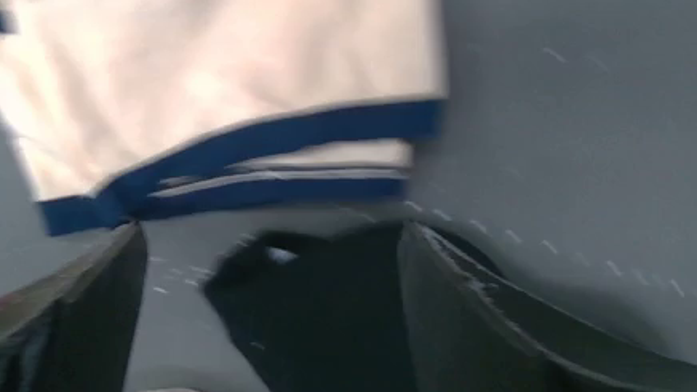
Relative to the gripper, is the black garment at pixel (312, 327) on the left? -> no
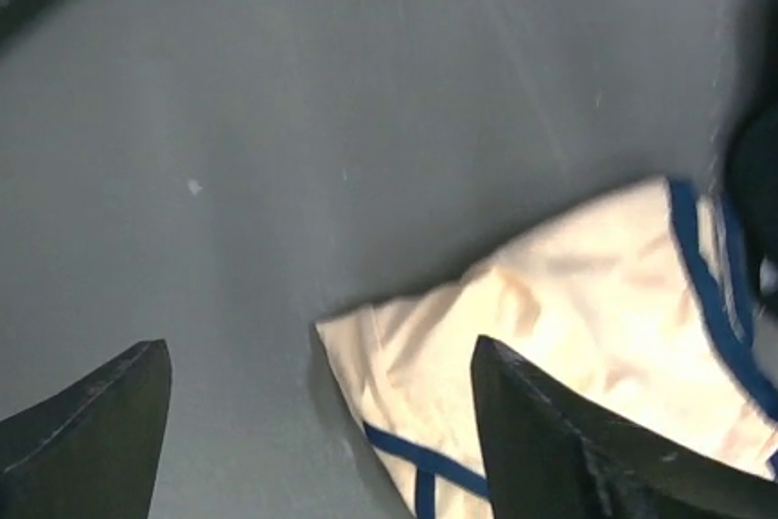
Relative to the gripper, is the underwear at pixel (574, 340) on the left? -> no
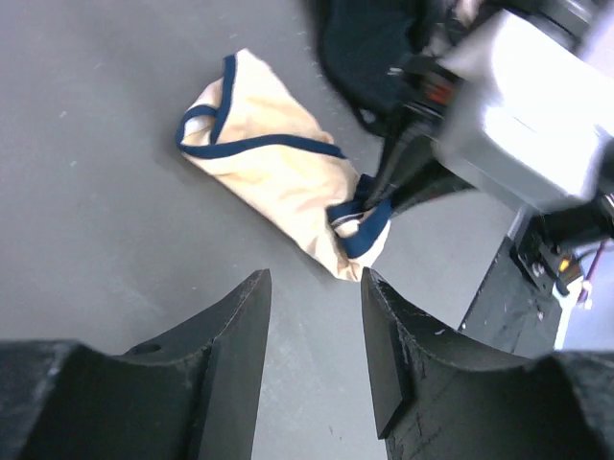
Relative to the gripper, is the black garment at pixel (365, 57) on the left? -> no
